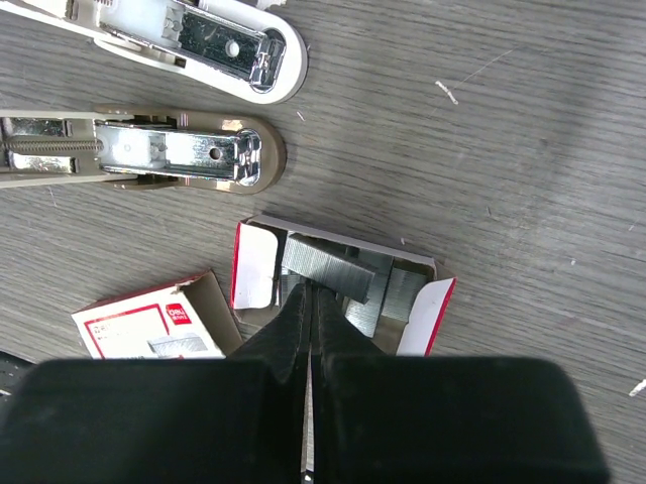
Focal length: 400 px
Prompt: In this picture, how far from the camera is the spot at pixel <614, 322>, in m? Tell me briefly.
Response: Along the camera's viewing axis, the spot at pixel <614, 322> is 0.135 meters out.

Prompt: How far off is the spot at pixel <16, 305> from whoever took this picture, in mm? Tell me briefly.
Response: Measured from the camera, the spot at pixel <16, 305> is 202 millimeters away.

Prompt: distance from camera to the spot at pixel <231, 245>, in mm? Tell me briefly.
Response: The camera sees the spot at pixel <231, 245> at a depth of 161 millimeters.

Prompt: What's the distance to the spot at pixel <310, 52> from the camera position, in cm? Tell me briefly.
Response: The distance from the camera to the spot at pixel <310, 52> is 13.1 centimeters.

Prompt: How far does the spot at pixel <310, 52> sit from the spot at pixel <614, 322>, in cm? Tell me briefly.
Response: Going straight from the spot at pixel <614, 322> to the spot at pixel <310, 52> covers 13.8 centimeters.

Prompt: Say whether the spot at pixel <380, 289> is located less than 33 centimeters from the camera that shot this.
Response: Yep.

